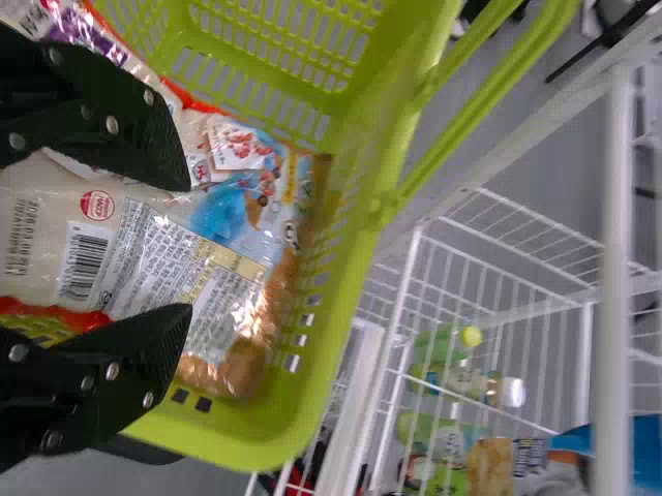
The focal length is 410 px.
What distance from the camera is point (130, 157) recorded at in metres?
0.141

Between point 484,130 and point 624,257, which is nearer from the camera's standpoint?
point 624,257

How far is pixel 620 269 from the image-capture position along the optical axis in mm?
188

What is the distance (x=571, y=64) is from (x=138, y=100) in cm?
208.6

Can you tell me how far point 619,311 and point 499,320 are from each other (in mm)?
543

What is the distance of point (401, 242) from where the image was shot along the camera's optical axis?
21.84 inches

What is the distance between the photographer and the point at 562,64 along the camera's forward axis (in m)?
1.745

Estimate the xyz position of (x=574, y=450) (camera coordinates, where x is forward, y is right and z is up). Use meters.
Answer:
(0.344, 0.203, -0.175)

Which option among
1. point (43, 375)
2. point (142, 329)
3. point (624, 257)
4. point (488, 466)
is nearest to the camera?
point (43, 375)

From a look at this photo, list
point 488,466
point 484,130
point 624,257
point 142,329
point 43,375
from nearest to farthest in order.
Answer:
point 43,375 < point 142,329 < point 624,257 < point 488,466 < point 484,130

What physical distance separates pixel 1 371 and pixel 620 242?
0.236 meters

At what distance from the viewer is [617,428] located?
156mm

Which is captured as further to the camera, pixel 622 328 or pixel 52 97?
pixel 622 328

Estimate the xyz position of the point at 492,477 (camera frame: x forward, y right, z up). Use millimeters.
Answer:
(389, 151, -225)

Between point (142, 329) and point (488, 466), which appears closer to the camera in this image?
point (142, 329)

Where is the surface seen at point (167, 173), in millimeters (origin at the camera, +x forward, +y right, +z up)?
(158, -66, 28)

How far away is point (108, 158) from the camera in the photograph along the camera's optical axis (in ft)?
0.452

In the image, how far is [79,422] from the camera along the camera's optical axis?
0.108 metres

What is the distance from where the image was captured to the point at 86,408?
110mm

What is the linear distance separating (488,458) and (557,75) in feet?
5.947

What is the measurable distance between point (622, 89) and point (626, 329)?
15.0cm

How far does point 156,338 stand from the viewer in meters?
0.141
